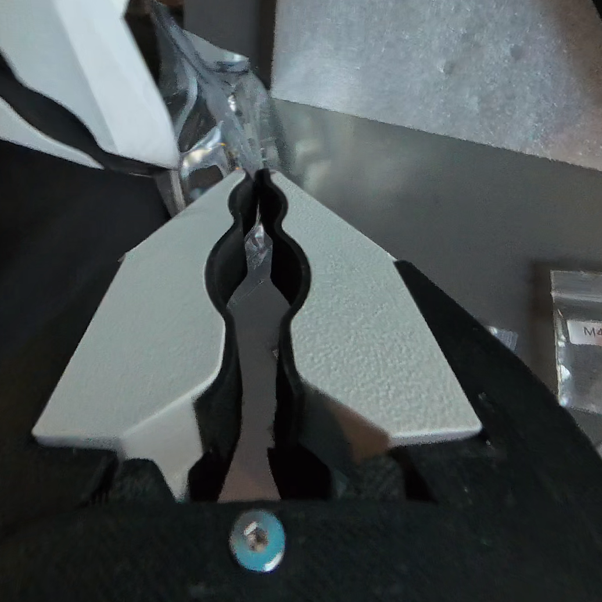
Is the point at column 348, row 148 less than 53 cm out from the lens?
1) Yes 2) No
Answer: 1)
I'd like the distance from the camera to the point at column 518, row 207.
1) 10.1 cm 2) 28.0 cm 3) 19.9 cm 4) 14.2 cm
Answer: 3)
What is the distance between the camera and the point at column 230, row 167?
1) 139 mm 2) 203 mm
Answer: 1)
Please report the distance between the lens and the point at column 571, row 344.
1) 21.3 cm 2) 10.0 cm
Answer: 1)
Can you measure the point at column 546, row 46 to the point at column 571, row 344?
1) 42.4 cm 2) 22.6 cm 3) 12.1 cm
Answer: 3)
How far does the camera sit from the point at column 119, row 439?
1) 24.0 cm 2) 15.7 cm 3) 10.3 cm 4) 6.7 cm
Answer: 4)
